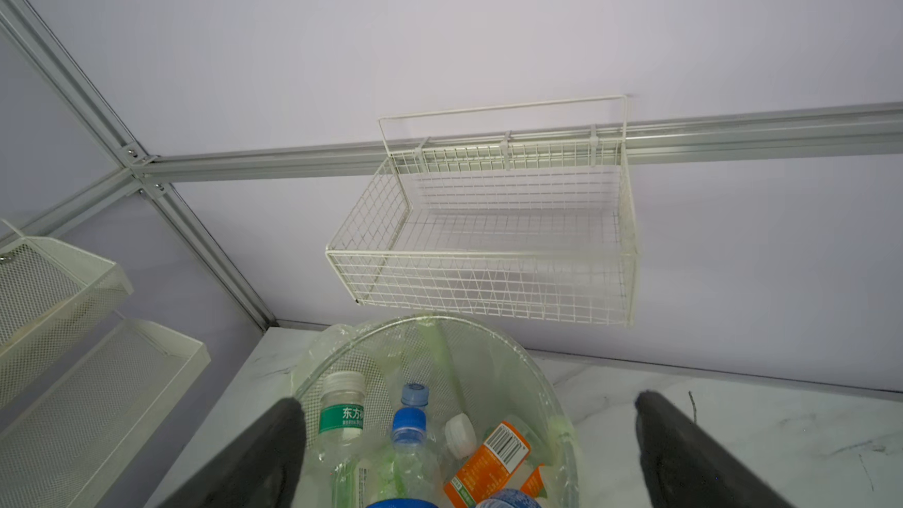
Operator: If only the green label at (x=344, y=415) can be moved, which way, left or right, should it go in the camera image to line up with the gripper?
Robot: Right.
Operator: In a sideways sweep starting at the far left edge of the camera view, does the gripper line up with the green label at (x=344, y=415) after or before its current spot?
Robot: Before.
